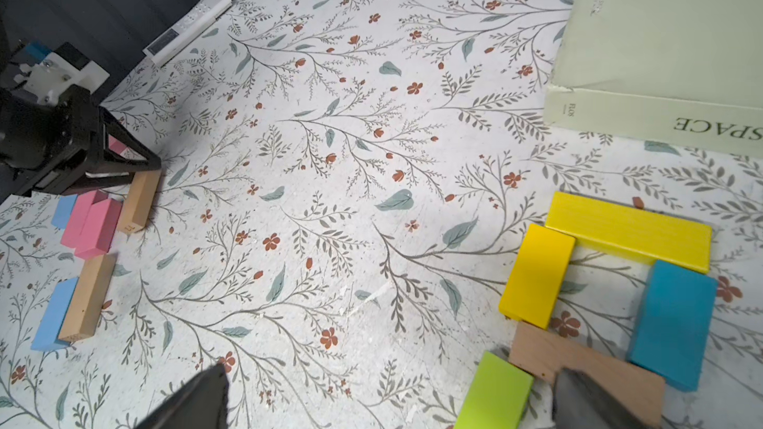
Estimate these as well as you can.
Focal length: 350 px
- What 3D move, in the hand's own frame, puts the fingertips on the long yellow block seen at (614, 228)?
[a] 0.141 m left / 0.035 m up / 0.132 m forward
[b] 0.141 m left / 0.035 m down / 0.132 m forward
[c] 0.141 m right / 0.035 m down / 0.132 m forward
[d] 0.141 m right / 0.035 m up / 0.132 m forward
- [c] 0.141 m right / 0.035 m down / 0.132 m forward
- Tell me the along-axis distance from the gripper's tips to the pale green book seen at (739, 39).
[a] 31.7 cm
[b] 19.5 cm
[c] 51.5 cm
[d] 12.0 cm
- [b] 19.5 cm
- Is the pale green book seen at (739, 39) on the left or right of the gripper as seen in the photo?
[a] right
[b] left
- [a] right
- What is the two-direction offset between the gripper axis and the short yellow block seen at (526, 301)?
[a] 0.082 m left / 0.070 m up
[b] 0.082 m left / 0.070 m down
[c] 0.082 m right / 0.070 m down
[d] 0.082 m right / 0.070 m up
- [c] 0.082 m right / 0.070 m down
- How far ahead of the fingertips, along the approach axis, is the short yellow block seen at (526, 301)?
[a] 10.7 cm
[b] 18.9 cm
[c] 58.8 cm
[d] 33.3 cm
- [a] 10.7 cm
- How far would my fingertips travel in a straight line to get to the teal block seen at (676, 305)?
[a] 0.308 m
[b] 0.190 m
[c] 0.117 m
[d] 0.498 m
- [b] 0.190 m
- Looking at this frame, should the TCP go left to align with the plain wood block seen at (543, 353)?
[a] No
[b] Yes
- [a] No
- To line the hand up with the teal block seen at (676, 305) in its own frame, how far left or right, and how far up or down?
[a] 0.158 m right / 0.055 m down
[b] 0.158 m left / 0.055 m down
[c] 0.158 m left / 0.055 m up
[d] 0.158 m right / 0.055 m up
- [a] 0.158 m right / 0.055 m down
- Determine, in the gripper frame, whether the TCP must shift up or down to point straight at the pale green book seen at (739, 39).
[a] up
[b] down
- [a] up
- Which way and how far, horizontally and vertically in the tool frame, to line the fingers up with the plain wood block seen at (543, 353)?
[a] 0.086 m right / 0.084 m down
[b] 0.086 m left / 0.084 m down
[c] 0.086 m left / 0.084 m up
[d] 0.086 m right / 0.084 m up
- [a] 0.086 m right / 0.084 m down
